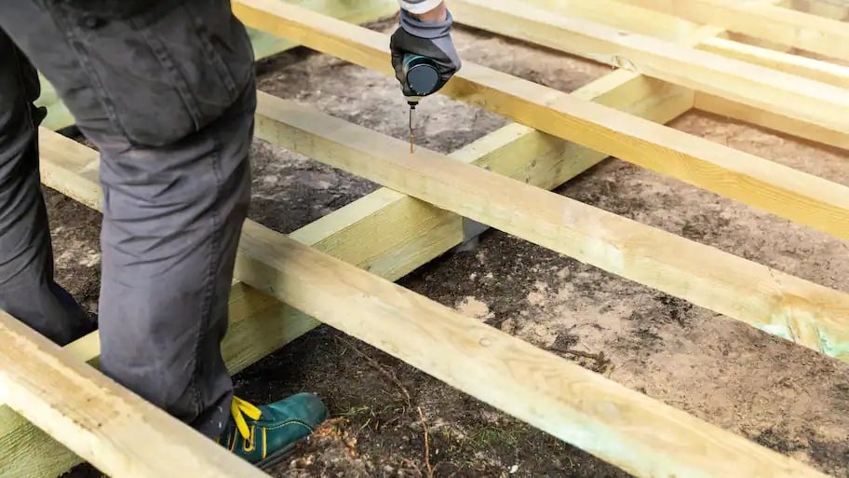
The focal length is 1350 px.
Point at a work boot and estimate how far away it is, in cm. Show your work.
Pixel: (271, 428)
Edges: (220, 443), (326, 408)
Size in the image = sqrt((326 - 220)^2 + (443 - 408)^2) = 112 px
Actual size ≈ 19.2 cm
Depth = focal length * actual size / size in the image = 1350 * 19.2 / 112 = 231.4 cm
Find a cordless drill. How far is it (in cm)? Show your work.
Pixel: (418, 85)
Edges: (410, 152), (422, 56)
Size in the image = sqrt((422 - 410)^2 + (152 - 56)^2) = 97 px
Actual size ≈ 18.0 cm
Depth = focal length * actual size / size in the image = 1350 * 18.0 / 97 = 250.5 cm
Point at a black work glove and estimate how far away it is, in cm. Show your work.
Pixel: (424, 47)
Edges: (396, 30), (459, 67)
Size in the image = sqrt((459 - 396)^2 + (67 - 30)^2) = 73 px
Actual size ≈ 13.4 cm
Depth = focal length * actual size / size in the image = 1350 * 13.4 / 73 = 247.8 cm
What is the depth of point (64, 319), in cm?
243.5
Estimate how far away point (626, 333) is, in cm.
261.9
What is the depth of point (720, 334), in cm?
260.9
